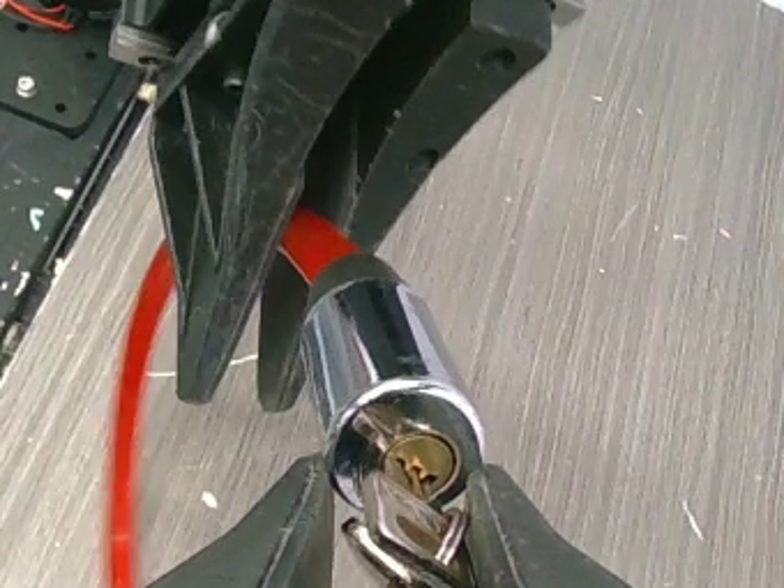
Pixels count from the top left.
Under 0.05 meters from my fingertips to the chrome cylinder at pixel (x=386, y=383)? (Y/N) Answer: Y
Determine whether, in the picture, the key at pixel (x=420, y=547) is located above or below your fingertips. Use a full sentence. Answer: The key at pixel (x=420, y=547) appears below the fingertips in the picture.
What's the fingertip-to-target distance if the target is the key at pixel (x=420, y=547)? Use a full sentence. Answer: Distance from the claw tips to the key at pixel (x=420, y=547) is estimated at 0.9 inches.
